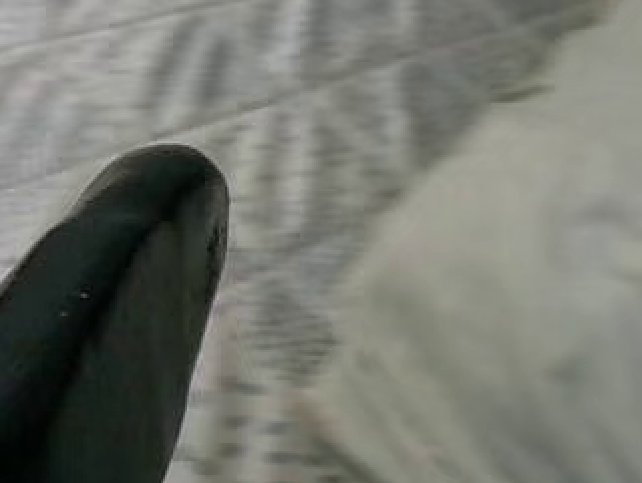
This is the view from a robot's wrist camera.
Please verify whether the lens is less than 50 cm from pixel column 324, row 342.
yep
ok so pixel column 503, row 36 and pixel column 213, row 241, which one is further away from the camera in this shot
pixel column 503, row 36
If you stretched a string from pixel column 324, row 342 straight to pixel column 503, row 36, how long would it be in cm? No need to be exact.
31 cm
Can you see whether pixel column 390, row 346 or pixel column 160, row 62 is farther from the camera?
pixel column 160, row 62
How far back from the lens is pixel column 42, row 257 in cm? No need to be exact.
8 cm
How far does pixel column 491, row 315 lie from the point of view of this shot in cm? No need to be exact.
27 cm
